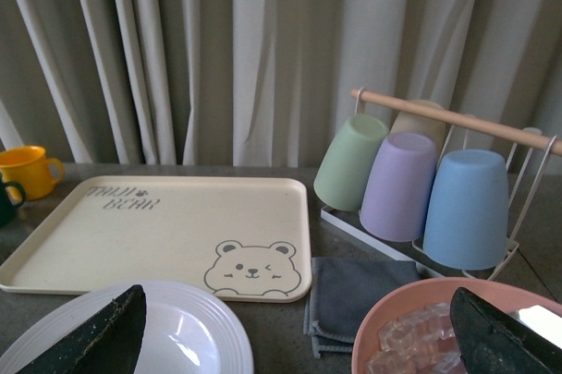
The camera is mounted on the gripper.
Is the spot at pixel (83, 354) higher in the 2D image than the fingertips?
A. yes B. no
B
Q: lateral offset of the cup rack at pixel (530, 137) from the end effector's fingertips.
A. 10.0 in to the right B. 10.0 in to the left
A
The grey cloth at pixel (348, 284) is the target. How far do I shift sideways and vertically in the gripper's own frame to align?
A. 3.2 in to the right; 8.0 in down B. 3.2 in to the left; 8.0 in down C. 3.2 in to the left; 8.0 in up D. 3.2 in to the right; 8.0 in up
A
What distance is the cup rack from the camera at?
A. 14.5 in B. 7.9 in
A
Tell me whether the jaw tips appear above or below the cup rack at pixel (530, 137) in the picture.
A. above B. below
B
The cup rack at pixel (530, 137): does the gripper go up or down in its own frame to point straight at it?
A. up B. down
B
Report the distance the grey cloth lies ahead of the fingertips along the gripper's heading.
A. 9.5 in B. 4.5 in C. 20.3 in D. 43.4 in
A
